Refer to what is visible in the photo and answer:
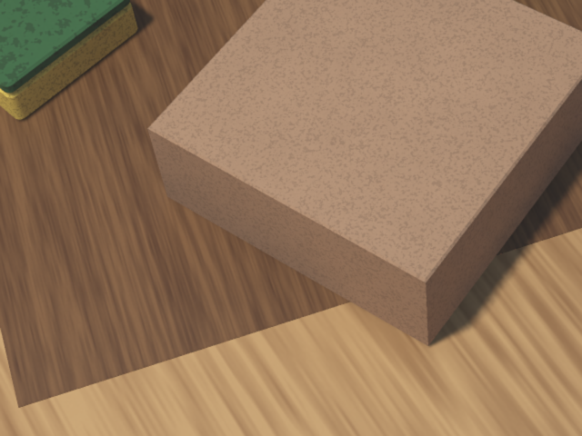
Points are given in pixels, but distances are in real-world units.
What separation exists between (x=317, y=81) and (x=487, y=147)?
0.224 feet

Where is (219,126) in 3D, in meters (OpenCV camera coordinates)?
(-0.026, -0.033, 0.533)

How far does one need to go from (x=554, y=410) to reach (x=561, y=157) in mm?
101

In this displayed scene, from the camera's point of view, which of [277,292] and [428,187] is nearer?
[428,187]

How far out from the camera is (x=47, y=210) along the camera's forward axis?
0.576m

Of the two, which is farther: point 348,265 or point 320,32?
point 320,32

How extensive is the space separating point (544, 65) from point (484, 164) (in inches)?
1.93

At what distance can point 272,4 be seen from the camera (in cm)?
56.3

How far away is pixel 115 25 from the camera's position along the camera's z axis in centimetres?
60.8

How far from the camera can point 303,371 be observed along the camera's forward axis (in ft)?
1.730

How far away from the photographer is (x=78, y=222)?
572mm

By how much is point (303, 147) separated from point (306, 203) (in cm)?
2.4

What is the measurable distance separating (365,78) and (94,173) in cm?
11.9

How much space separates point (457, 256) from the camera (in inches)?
19.93

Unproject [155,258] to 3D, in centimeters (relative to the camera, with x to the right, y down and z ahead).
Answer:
(-5.1, 1.5, 55.9)

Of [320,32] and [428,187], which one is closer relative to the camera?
[428,187]

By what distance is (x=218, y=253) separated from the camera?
0.558 metres

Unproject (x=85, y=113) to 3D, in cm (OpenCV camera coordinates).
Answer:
(-8.4, -4.3, 60.1)

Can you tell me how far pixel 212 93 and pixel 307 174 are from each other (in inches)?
2.06

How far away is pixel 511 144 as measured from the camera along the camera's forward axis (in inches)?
20.34

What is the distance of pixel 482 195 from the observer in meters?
0.506
